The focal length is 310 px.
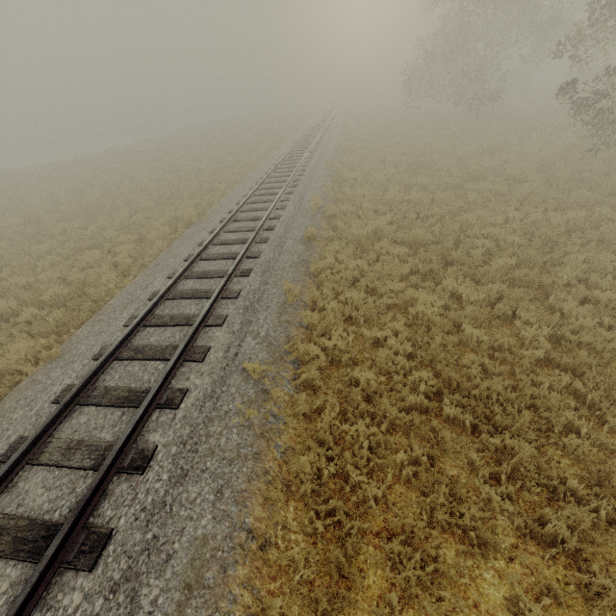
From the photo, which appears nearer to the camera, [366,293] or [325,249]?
[366,293]

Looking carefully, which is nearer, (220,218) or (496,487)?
(496,487)

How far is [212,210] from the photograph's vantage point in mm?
14477

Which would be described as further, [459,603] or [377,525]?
[377,525]

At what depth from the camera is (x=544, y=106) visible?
30.4 m

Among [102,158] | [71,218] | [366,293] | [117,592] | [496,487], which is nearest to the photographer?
[117,592]

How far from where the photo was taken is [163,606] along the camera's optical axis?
334cm

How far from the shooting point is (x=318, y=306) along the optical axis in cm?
768

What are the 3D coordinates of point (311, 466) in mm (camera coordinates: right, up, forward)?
(51, -2412, 4691)

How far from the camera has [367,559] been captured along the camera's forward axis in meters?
3.91

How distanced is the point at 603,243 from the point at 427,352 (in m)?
6.98

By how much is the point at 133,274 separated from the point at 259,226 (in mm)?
4567

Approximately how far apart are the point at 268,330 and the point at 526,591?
552 cm

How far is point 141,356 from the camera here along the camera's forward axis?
20.8 ft

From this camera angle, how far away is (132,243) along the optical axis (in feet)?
41.9

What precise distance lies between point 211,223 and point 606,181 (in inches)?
613

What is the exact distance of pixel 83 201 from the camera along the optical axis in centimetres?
1900

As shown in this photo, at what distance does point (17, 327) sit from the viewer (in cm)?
853

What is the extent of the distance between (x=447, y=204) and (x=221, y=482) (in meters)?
12.5

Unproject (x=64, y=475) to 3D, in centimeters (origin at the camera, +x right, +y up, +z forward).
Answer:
(-355, -245, 450)

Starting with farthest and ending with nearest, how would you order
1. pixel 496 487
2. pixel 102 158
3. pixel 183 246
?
pixel 102 158, pixel 183 246, pixel 496 487
